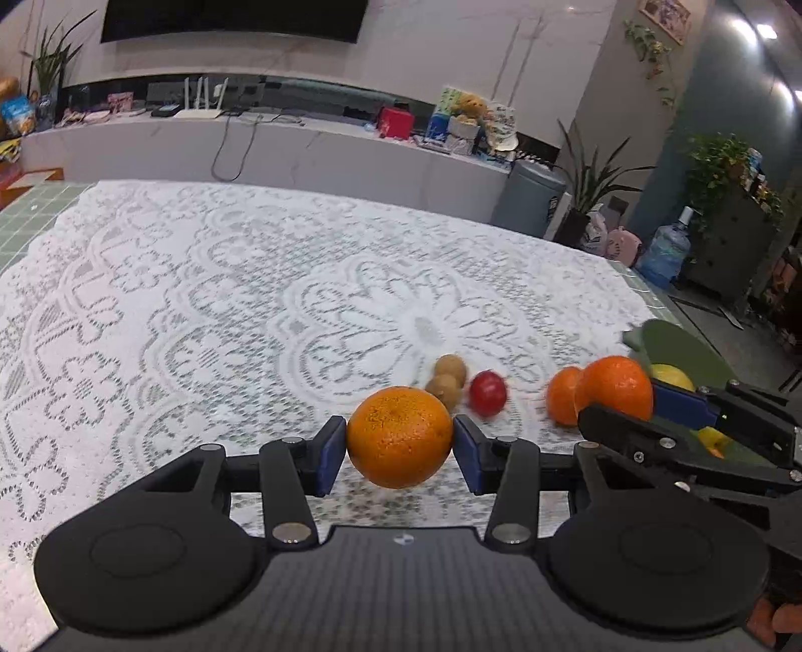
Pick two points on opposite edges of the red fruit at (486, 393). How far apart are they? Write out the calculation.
Actual size ≈ 3.1 cm
Edge pixels: (470, 382), (504, 407)
Size in pixels = sqrt((504 - 470)^2 + (407 - 382)^2) = 42 px
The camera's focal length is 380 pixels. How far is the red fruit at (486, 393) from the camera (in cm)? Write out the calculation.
Depth = focal length * actual size / size in pixels = 380 * 3.1 / 42 = 28.0 cm
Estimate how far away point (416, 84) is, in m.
1.446
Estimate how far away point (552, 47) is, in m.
1.354
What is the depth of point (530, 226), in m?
1.503
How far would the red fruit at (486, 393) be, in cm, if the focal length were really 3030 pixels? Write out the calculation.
Depth = focal length * actual size / size in pixels = 3030 * 3.1 / 42 = 223.6 cm
